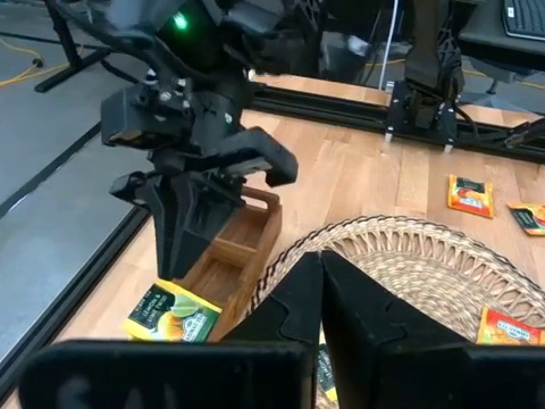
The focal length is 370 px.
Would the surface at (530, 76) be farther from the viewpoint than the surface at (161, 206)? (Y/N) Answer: Y.
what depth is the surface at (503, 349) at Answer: 35mm.
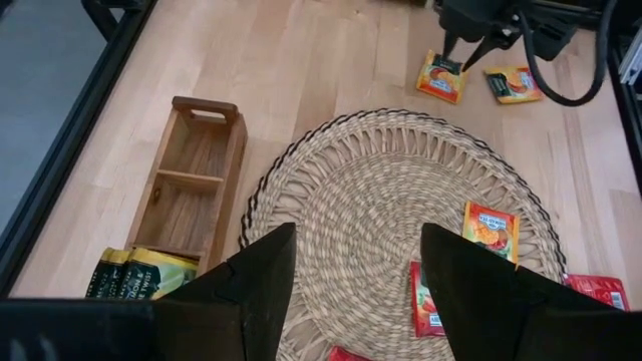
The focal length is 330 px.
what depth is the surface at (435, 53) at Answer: 484mm.
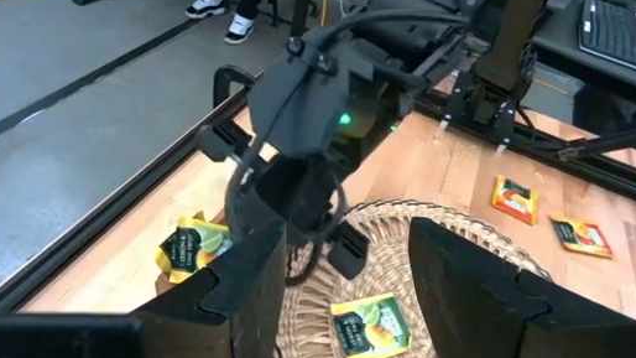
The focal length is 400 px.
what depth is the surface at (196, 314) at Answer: 60mm.
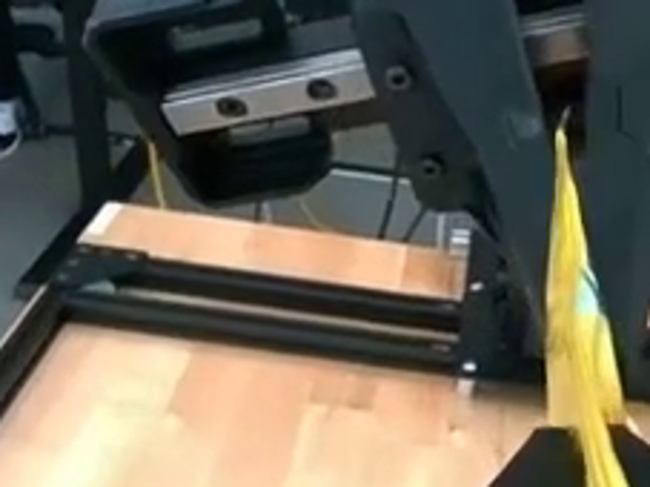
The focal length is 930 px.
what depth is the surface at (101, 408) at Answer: 662mm.
